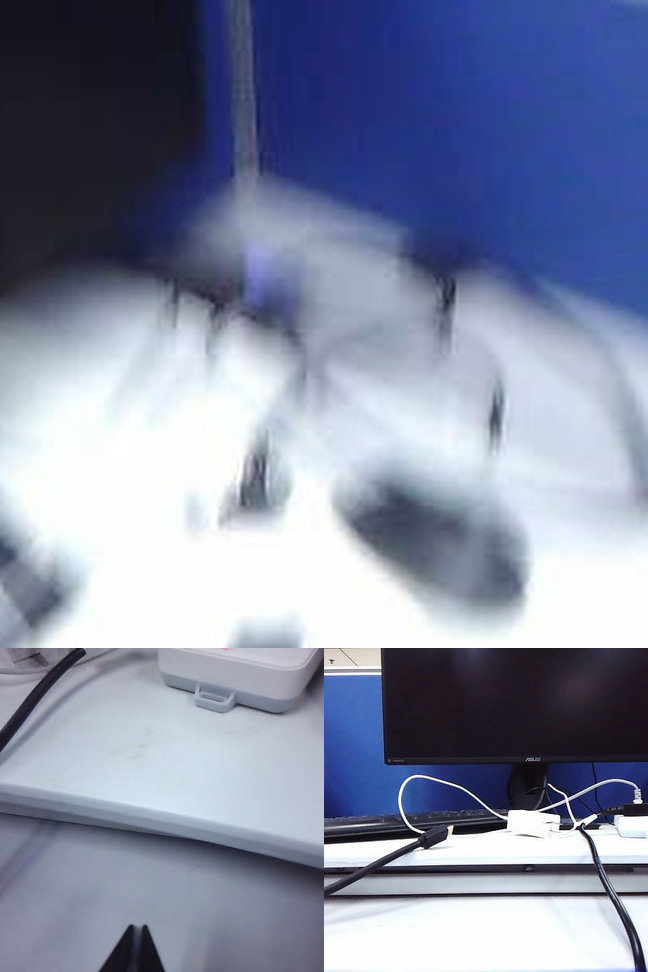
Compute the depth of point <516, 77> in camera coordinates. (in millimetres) about 912 mm
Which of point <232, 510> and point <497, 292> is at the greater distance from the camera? point <497, 292>
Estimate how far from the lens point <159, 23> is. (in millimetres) about 704 mm
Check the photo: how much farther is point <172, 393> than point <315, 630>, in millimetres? about 171 mm
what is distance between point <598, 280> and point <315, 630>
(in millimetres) about 367 mm
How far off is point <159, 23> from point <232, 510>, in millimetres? about 249 mm
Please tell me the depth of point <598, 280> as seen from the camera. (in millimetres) about 956 mm
